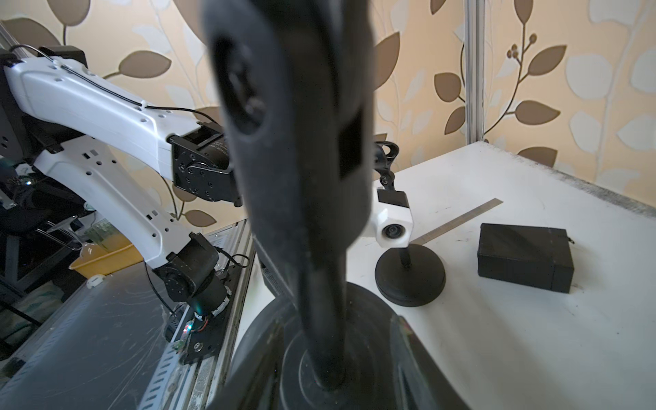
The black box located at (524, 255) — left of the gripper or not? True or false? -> False
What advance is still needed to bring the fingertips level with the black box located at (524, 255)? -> The black box located at (524, 255): 18.4 centimeters.
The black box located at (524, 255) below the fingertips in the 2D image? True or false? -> False.
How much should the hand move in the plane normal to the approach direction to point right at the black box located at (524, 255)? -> The gripper should go 25.4 centimeters to the right and 11.0 centimeters down.
